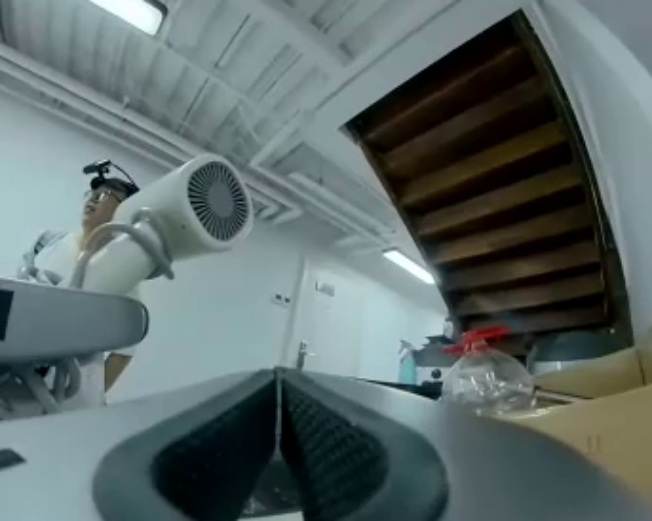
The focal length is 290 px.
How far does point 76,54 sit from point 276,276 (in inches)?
109.90

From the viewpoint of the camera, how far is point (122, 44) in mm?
1420

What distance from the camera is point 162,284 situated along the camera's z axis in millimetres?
2135

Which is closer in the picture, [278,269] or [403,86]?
[403,86]

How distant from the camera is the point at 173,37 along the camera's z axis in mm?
1424

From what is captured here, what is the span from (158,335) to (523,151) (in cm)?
287.1

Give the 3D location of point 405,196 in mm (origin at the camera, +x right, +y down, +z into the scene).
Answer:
(620, -478, 2169)

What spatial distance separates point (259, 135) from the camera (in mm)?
2286

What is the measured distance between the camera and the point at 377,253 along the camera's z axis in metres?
4.27

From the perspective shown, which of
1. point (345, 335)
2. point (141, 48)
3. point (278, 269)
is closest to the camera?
point (141, 48)

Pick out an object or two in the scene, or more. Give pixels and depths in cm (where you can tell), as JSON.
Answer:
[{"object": "cardboard box", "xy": [633, 421]}, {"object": "hair dryer", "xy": [189, 202], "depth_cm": 17.6}]

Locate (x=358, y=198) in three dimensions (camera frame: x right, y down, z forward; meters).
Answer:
(0.335, -0.618, 2.877)

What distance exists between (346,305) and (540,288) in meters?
2.15

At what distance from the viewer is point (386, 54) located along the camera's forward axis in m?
1.33

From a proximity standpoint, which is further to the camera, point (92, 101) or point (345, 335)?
point (345, 335)

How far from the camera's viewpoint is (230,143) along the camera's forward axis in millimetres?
2431

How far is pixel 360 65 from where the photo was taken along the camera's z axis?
1423mm

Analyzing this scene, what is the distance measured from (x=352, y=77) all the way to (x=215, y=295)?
6.752ft
